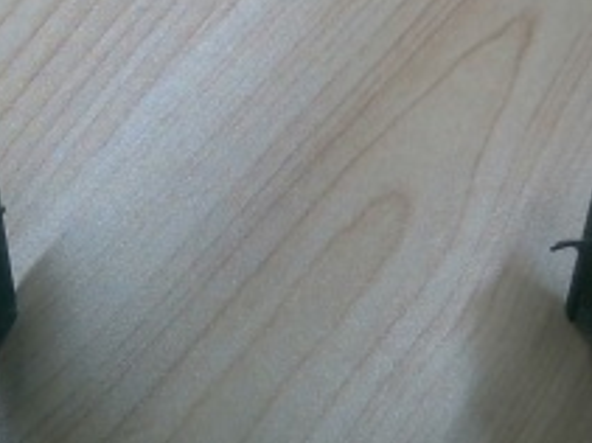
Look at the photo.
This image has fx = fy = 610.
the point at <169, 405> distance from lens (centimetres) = 9.0
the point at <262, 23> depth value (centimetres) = 11.9
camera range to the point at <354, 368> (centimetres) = 9.5
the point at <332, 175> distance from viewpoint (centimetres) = 10.8
